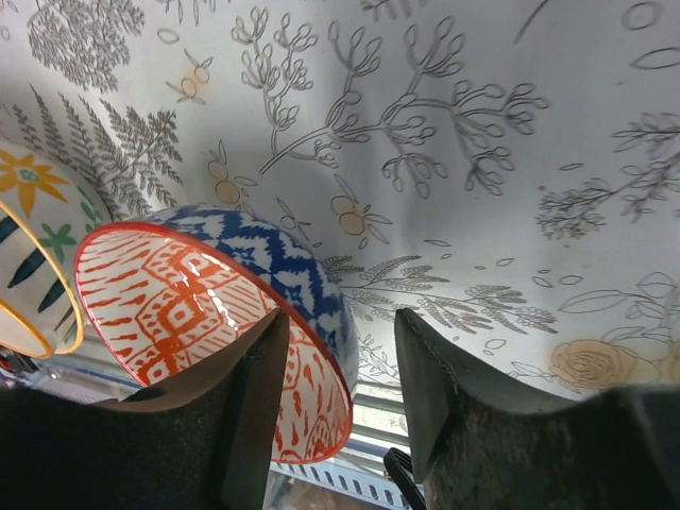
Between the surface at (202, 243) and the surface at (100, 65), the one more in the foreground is the surface at (202, 243).
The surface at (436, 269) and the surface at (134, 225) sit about 10.3 centimeters from each other.
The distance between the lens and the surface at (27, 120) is 20.6 centimeters.
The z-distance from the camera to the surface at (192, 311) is 19.8 centimeters.
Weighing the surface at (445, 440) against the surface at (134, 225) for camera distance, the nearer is the surface at (445, 440).
